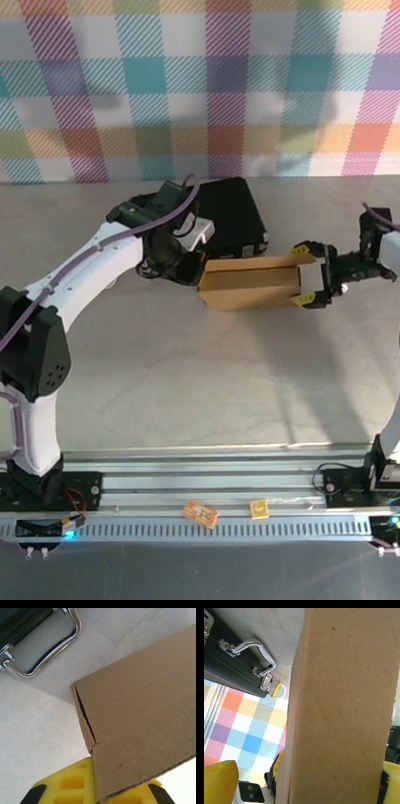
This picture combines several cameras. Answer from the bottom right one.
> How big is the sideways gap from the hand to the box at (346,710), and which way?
right by 1.8cm
